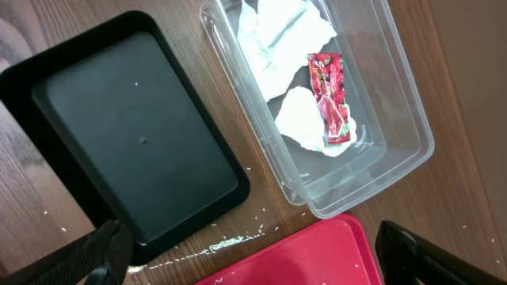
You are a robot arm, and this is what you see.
Query: How far the fingers are from the red-and-white wrapper at (329, 100)? Give it in inches. Answer in JSON.
Result: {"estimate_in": 12}
